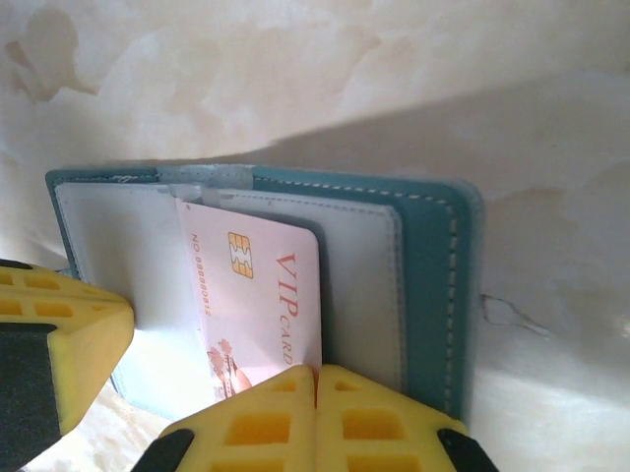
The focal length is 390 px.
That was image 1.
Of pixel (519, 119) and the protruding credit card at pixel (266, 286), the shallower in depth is pixel (519, 119).
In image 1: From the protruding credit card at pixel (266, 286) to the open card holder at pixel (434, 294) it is 4.1 cm.
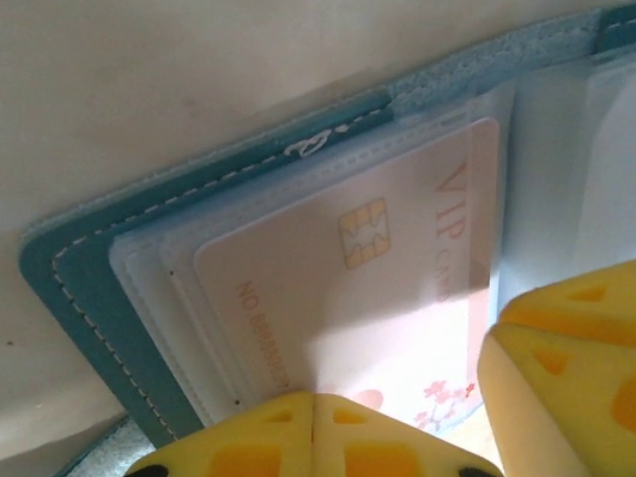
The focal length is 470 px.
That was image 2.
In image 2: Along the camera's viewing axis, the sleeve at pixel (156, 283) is 6.6 cm out.
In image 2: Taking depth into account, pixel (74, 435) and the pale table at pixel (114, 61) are 6.4 cm apart.
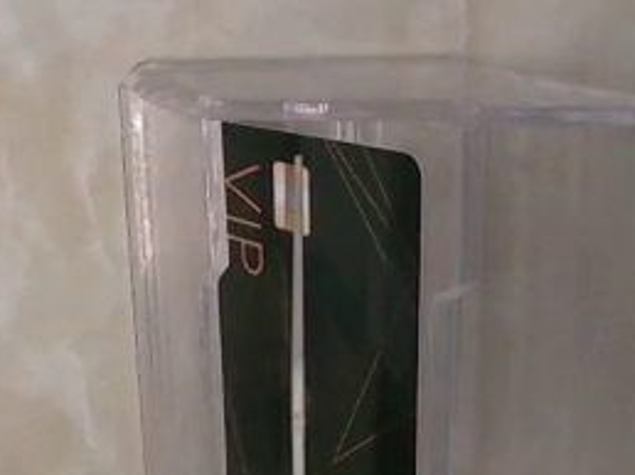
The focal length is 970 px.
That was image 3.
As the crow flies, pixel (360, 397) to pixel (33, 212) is 7.9 cm.
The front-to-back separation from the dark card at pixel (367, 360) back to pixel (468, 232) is 5.0 cm.
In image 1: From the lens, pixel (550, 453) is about 9.7 cm away.
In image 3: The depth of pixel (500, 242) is 18.8 cm.
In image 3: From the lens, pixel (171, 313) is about 18.8 cm away.
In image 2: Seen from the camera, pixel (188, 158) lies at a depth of 6.6 cm.
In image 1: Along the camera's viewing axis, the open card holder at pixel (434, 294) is 8.0 cm out.
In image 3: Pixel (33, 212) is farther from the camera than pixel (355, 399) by 4.3 cm.
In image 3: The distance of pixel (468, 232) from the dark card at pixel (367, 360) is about 5.8 cm.
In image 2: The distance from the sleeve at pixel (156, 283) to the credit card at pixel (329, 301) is 3.0 cm.
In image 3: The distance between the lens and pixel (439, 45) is 17.8 cm.
